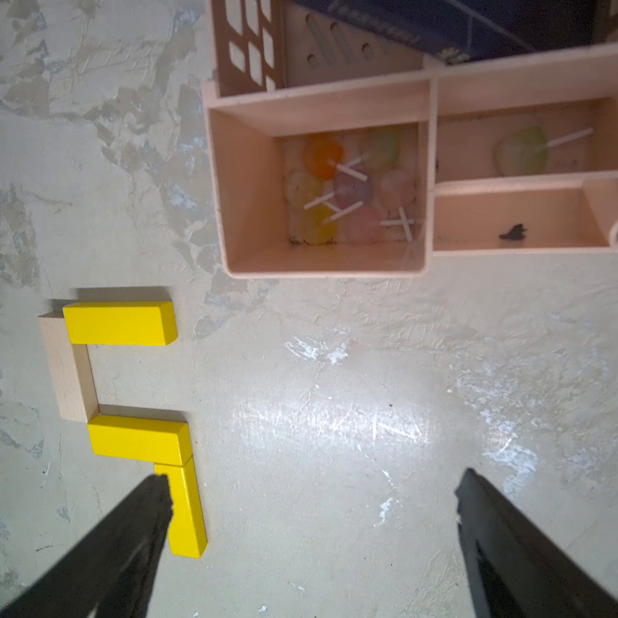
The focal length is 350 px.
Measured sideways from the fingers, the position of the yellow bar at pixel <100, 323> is 17.1 centimetres to the left.
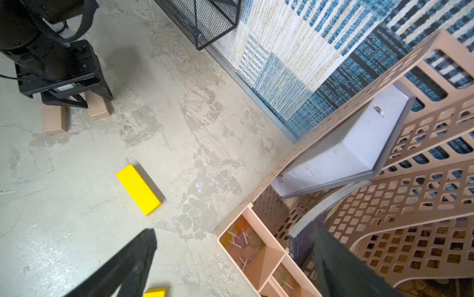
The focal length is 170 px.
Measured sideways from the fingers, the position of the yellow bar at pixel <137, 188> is 17.9 centimetres to the left.
